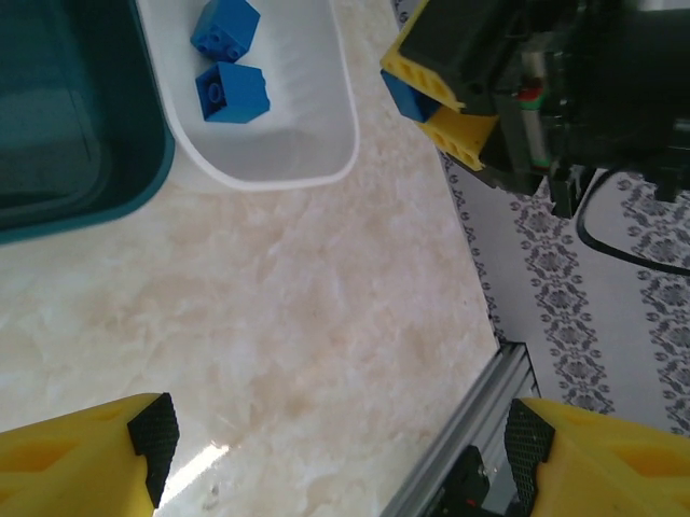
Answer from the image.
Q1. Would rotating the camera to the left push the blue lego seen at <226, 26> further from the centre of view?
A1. no

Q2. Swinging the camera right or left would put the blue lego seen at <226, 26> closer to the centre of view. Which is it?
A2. left

